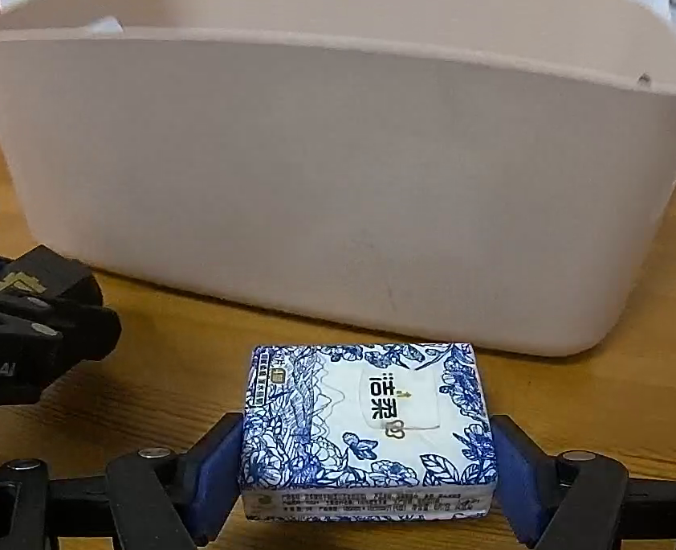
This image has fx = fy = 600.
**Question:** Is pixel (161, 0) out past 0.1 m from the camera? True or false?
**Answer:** True.

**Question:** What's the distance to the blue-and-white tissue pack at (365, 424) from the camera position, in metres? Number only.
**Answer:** 0.13

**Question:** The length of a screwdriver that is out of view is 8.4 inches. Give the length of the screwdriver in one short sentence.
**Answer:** The screwdriver is 8.4 inches long.

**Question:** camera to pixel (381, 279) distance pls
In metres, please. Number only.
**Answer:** 0.20

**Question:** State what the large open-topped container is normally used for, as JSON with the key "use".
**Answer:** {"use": "storing or holding items"}

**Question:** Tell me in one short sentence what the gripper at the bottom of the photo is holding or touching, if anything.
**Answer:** The gripper has a blue-and-white floral pack between its fingers.

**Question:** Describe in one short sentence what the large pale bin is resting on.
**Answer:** The large pale bin is resting on a wooden surface.

